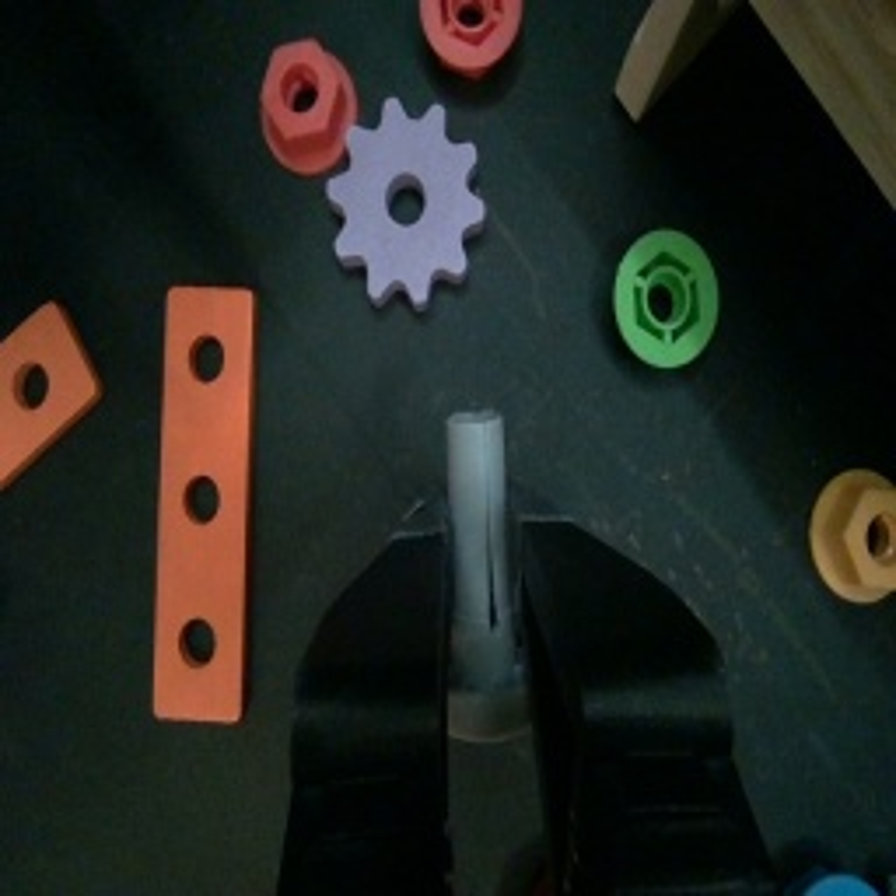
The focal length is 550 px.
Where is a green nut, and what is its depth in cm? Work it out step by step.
Location: (666, 295)
Edges: (614, 299), (719, 299)
Size in pixels = 719 - 614 = 105 px
Actual size: about 3.5 cm
Depth = focal length * actual size / size in pixels = 550 * 3.5 / 105 = 18.3 cm
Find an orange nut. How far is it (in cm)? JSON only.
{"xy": [859, 526], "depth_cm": 18.1}
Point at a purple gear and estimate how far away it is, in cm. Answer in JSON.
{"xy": [414, 204], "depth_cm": 20.5}
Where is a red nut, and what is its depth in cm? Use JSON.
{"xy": [309, 99], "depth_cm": 20.7}
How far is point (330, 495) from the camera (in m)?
0.201
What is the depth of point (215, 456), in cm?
19.7
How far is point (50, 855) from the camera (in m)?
0.200
